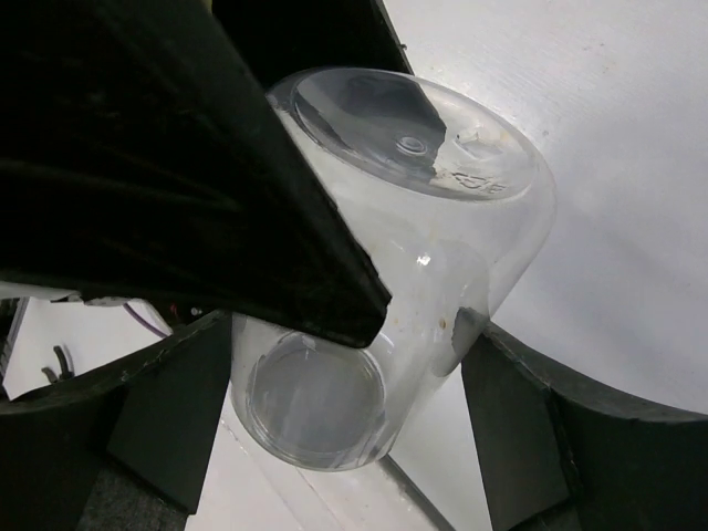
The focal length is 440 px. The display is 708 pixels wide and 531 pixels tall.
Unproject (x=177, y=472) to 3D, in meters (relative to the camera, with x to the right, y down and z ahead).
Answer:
(-0.046, 0.051, 0.105)

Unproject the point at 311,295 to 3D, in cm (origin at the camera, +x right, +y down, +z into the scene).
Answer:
(-1.0, 0.6, 8.2)

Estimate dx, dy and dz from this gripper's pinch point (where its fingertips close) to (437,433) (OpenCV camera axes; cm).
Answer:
(7.4, 13.8, 24.9)

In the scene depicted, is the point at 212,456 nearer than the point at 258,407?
No

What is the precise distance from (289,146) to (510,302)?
0.33 metres

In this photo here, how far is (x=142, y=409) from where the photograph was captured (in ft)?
0.29

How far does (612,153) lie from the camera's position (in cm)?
31.6

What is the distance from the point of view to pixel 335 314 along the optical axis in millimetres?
85

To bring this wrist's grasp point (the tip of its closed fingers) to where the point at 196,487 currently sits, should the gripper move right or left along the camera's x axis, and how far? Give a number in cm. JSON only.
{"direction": "left", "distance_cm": 3.9}

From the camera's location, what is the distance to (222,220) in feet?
0.23

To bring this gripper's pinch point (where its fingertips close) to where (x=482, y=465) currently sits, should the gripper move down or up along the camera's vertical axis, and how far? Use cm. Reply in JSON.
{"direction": "down", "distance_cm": 3.5}

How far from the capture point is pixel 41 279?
69 millimetres

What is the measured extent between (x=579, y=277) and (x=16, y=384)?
1.05 m

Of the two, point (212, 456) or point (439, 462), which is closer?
point (439, 462)

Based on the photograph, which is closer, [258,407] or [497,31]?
[258,407]

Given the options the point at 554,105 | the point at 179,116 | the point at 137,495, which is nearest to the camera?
the point at 179,116

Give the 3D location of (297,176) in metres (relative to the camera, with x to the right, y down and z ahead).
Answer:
(-0.010, -0.013, 0.068)

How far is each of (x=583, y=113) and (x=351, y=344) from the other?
31.5 centimetres

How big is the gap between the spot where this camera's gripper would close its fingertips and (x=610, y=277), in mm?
255

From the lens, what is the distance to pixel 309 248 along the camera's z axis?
7.5 centimetres

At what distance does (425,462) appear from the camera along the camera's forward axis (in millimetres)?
406

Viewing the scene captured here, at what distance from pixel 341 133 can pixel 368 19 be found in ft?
0.11

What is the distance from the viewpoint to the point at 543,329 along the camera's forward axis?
0.35 metres

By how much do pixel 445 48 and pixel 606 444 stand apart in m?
0.39

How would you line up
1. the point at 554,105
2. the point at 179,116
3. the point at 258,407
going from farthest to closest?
the point at 554,105 > the point at 258,407 > the point at 179,116

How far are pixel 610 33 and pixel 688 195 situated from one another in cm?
13.0

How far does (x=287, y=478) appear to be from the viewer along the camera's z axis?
49.5 centimetres
